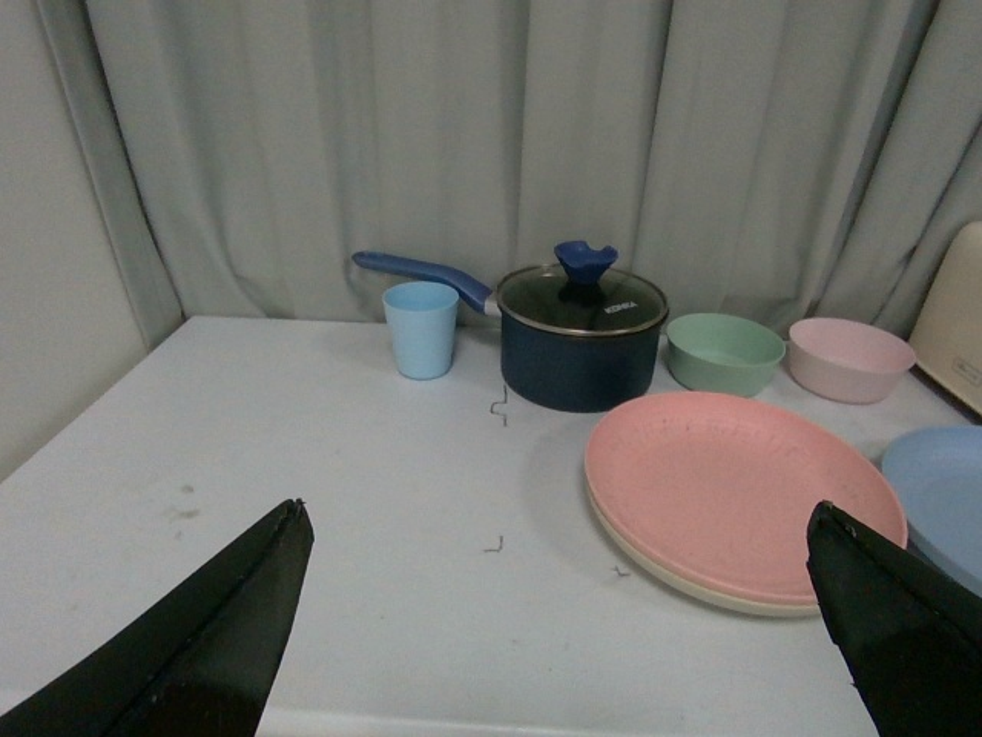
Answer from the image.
Query: how far are the fingertips from the pink plate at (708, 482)?
(a) 44 inches
(b) 27 inches
(c) 17 inches
Result: c
